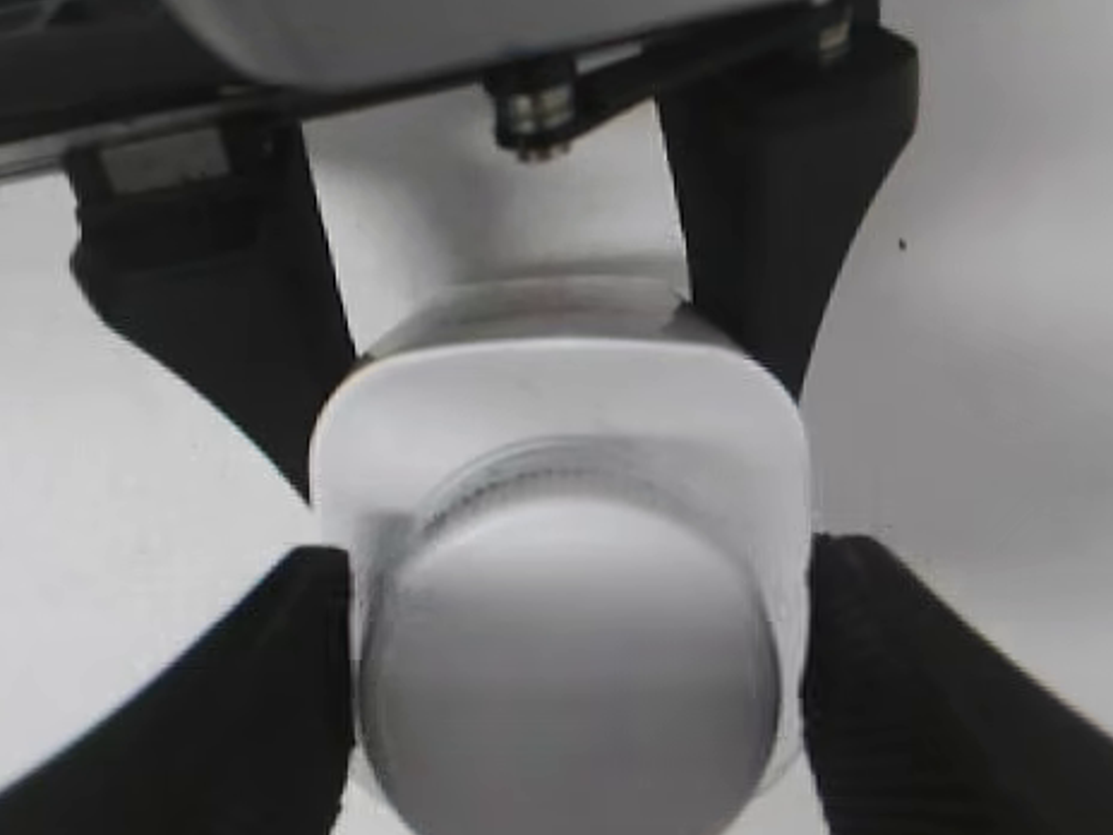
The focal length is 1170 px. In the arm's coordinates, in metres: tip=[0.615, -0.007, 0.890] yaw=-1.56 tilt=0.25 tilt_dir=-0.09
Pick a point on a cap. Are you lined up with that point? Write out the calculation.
Cap: pixel (567, 694)
Spot straight below the gripper: (584, 632)
Error right in the image ≈ -0.003 m
Error up in the image ≈ 0.000 m
Image right, in the arm's axes = (cos(yaw), sin(yaw)) = (cos(-1.56), sin(-1.56)) = (0.011, -1.000)
Image up, in the arm's axes = (-sin(yaw), cos(yaw)) = (1.000, 0.011)
Move = error right × image right + error up × image up = -0.003 × (0.011, -1.000) + 0.000 × (1.000, 0.011) = (0.000, 0.003) m
New position = tip + move = (0.615, -0.007) + (0.000, 0.003) = (0.615, -0.004) m
Length of the move = √(0.000² + 0.003²) = 0.003 m
Lined up (within 0.02 m)? 0.003 < 0.02, so yes
